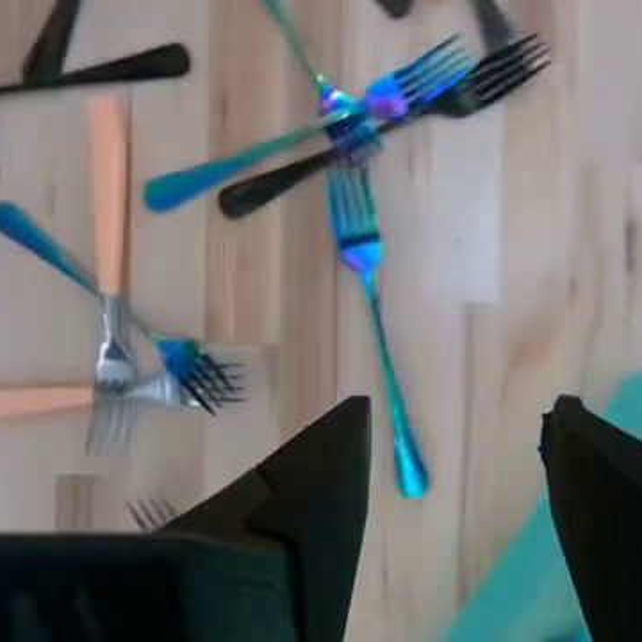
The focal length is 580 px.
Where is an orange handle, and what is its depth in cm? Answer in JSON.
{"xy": [106, 109], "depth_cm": 33.4}
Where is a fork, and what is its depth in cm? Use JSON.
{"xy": [348, 179], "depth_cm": 34.3}
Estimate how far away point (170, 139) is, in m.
0.337
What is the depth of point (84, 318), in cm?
33.5
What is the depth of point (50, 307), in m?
0.334
